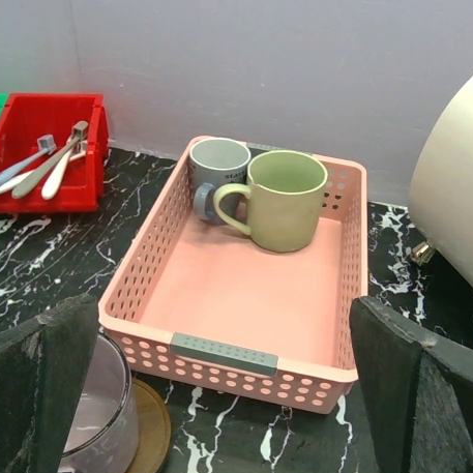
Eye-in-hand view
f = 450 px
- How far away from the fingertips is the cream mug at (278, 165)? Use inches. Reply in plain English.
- The cream mug at (278, 165) sits 15.4 inches from the gripper's fingertips.
